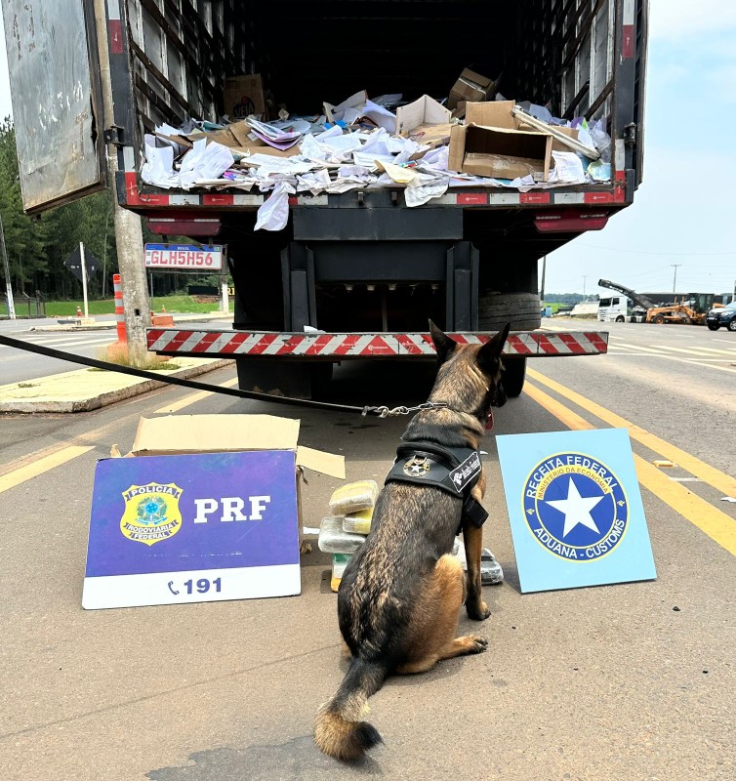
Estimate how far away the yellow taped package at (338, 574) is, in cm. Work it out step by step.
Endpoints: (347, 553), (332, 591)
Real size ~ 18.8 cm
Apparent size = sqrt((347 - 332)**2 + (591 - 553)**2) = 41 px
Focal length ~ 600 px
Distance = focal length * real size / apparent size = 600 * 18.8 / 41 = 275.1 cm
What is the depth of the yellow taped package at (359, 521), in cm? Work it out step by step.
Endpoints: (342, 521), (371, 521)
Real size ~ 13.3 cm
Apparent size = 371 - 342 = 29 px
Distance = focal length * real size / apparent size = 600 * 13.3 / 29 = 275.2 cm
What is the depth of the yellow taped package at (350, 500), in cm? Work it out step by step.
Endpoints: (328, 503), (379, 489)
Real size ~ 24.3 cm
Apparent size = sqrt((379 - 328)**2 + (503 - 489)**2) = 53 px
Distance = focal length * real size / apparent size = 600 * 24.3 / 53 = 275.1 cm
